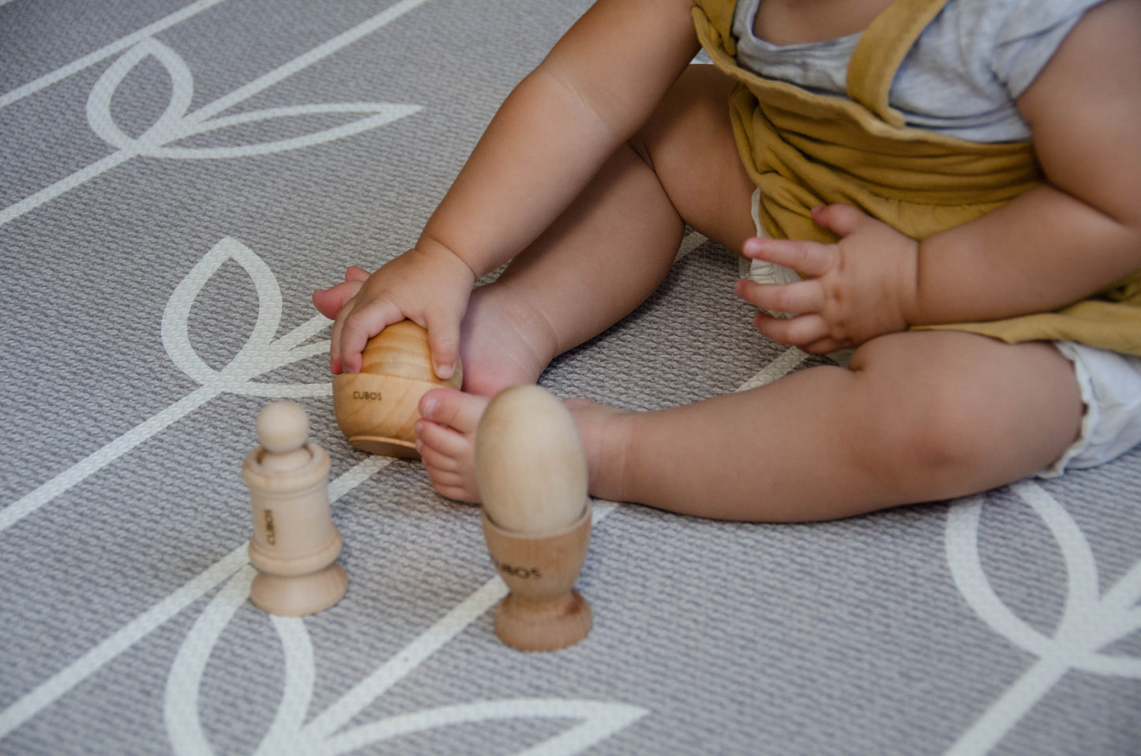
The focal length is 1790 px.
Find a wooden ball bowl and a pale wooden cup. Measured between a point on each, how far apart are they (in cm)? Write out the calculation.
Wooden ball bowl: pixel (388, 392), depth ≈ 84.0 cm
Pale wooden cup: pixel (541, 584), depth ≈ 73.1 cm
Offset across the image ≈ 10.7 cm
Depth offset = 84.0 − 73.1 = 10.9 cm
Straight-line distance = √(offset across the image² + depth offset²) = √(10.7² + 10.9²) = 15.3 cm
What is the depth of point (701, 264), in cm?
102.5
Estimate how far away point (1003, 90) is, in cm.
79.9
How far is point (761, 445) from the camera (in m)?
0.813
